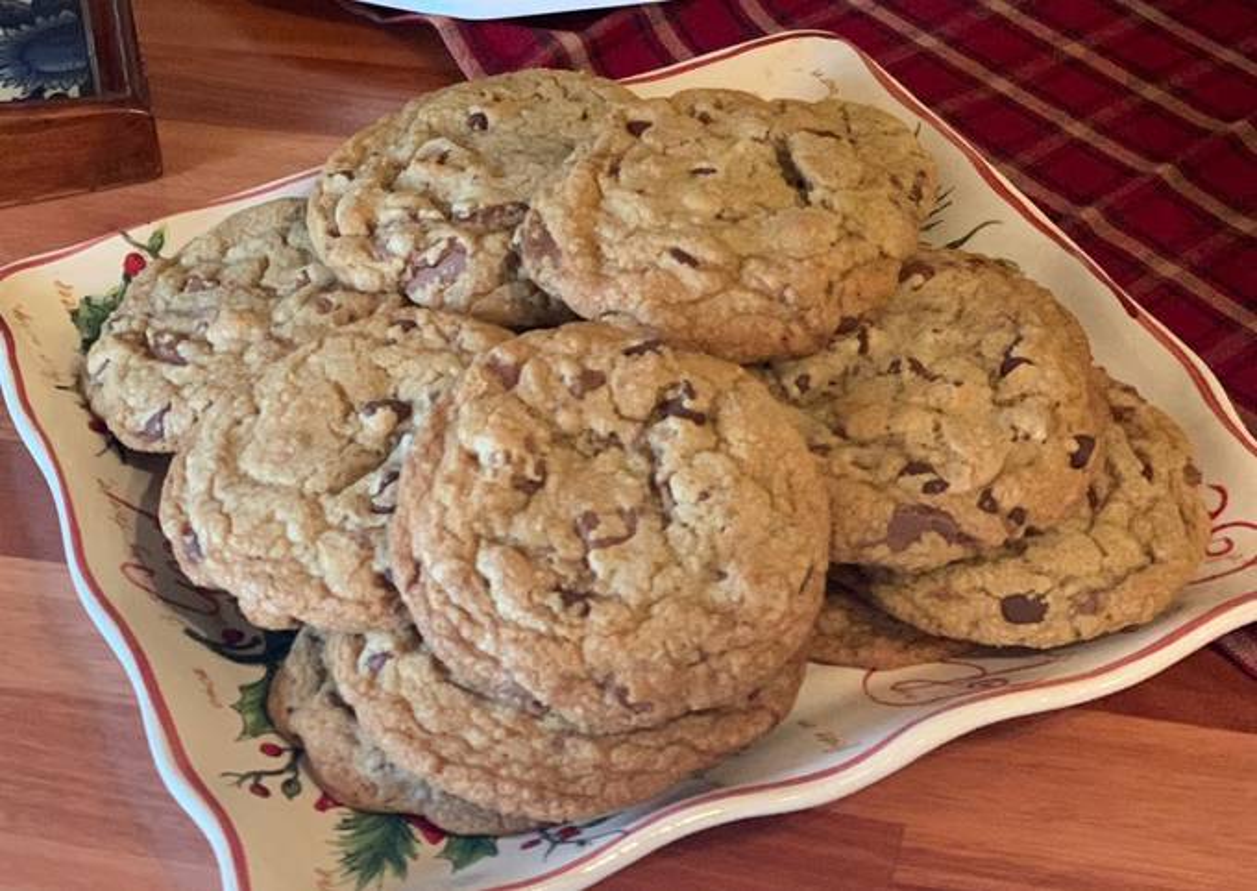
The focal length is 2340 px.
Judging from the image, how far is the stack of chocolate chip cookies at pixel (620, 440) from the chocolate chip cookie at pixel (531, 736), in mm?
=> Approximately 64 mm.
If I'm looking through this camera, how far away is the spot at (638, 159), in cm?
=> Approximately 53.4 cm.
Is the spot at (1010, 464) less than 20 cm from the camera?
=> No.
